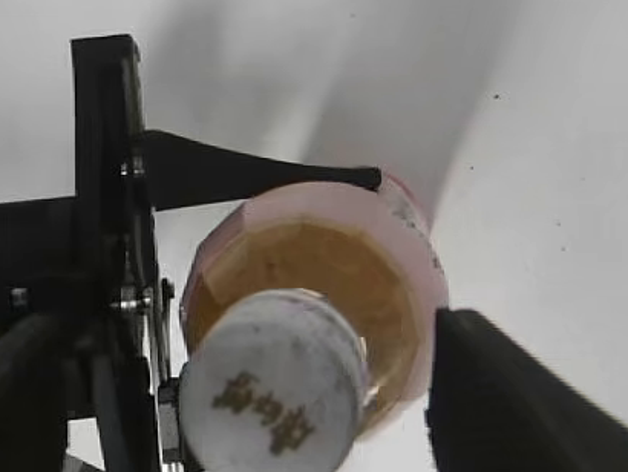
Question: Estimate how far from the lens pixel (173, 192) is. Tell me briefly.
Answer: Estimated at 21.1 cm.

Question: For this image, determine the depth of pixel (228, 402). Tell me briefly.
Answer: Close to 11.8 cm.

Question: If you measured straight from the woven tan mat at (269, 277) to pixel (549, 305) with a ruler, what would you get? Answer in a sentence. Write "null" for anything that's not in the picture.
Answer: null

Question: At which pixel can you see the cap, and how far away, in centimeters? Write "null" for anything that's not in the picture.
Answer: (276, 394), 11.6 cm

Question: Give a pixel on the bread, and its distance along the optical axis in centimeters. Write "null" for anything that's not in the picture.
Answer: null

